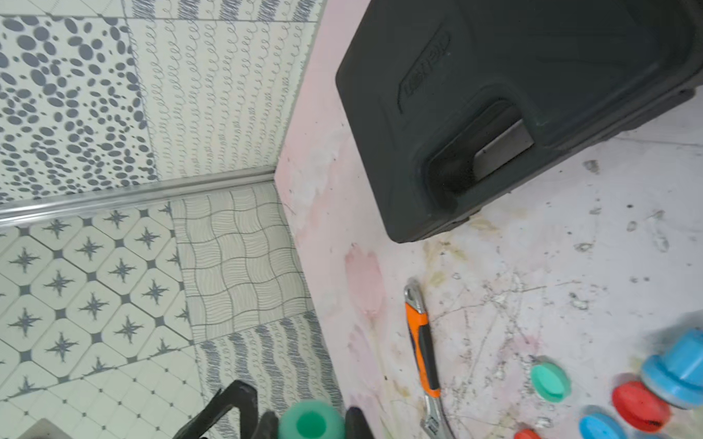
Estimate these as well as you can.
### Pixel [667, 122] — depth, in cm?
about 21 centimetres

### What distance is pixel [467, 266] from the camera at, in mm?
about 347 millimetres

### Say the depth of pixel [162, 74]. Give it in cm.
about 52 centimetres

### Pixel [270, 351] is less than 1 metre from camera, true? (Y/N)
Y

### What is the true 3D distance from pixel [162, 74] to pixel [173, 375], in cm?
about 50 centimetres

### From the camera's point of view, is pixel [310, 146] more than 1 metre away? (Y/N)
N

